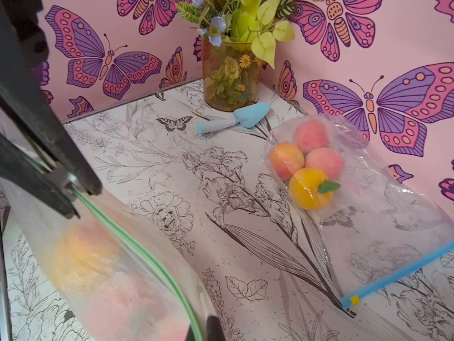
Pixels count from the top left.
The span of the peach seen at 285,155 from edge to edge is 5.9 cm.
